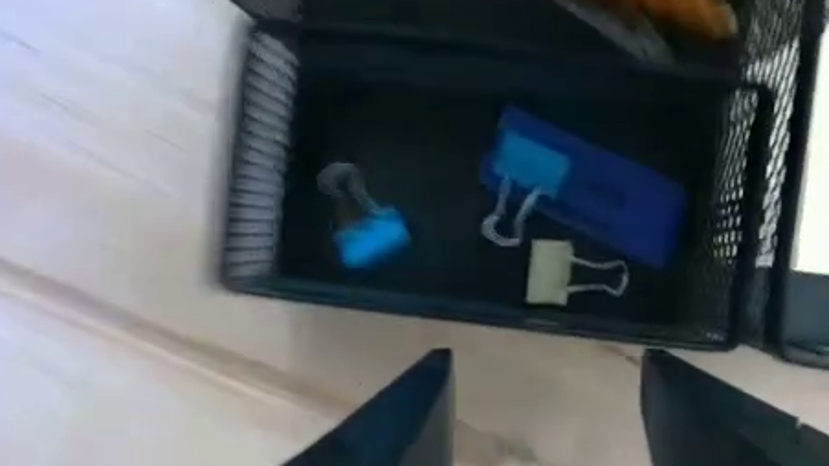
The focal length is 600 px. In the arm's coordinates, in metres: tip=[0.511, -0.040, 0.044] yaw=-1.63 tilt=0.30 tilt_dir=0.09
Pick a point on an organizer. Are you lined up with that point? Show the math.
Organizer: at (490, 184)
Where the gripper would land: (553, 334)
Gap right in the picture ≈ -0.016 m
Gap up in the picture ≈ 0.039 m
Picture right, in the arm's axes = (cos(yaw), sin(yaw)) = (cos(-1.63), sin(-1.63)) = (-0.059, -0.998)
Picture up, in the arm's axes = (-sin(yaw), cos(yaw)) = (0.998, -0.059)
Move = gap right * picture right + gap up * picture up = -0.016 * (-0.059, -0.998) + 0.039 * (0.998, -0.059) = (0.040, 0.014) m
Goal = tip + move = (0.511, -0.040) + (0.040, 0.014) = (0.551, -0.026) m
Distance to move = sqrt(0.040^2 + 0.014^2) = 0.042 m
Lined up (within 0.02 m)? 0.042 >= 0.02, so no
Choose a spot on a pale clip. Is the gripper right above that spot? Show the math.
Pale clip: at (567, 276)
Where the gripper would land: (553, 334)
Gap right in the picture ≈ 0.003 m
Gap up in the picture ≈ 0.016 m
Picture right, in the arm's axes = (cos(yaw), sin(yaw)) = (cos(-1.63), sin(-1.63)) = (-0.059, -0.998)
Picture up, in the arm's axes = (-sin(yaw), cos(yaw)) = (0.998, -0.059)
Move = gap right * picture right + gap up * picture up = 0.003 * (-0.059, -0.998) + 0.016 * (0.998, -0.059) = (0.016, -0.004) m
Goal = tip + move = (0.511, -0.040) + (0.016, -0.004) = (0.527, -0.044) m
Distance to move = sqrt(0.016^2 + (-0.004)^2) = 0.016 m
Lined up (within 0.02 m)? 0.016 < 0.02, so yes
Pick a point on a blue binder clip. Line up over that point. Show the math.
Blue binder clip: at (536, 166)
Where the gripper would land: (553, 334)
Gap right in the picture ≈ -0.005 m
Gap up in the picture ≈ 0.044 m
Picture right, in the arm's axes = (cos(yaw), sin(yaw)) = (cos(-1.63), sin(-1.63)) = (-0.059, -0.998)
Picture up, in the arm's axes = (-sin(yaw), cos(yaw)) = (0.998, -0.059)
Move = gap right * picture right + gap up * picture up = -0.005 * (-0.059, -0.998) + 0.044 * (0.998, -0.059) = (0.044, 0.002) m
Goal = tip + move = (0.511, -0.040) + (0.044, 0.002) = (0.555, -0.038) m
Distance to move = sqrt(0.044^2 + 0.002^2) = 0.044 m
Lined up before moving (within 0.02 m)? 0.044 >= 0.02, so no
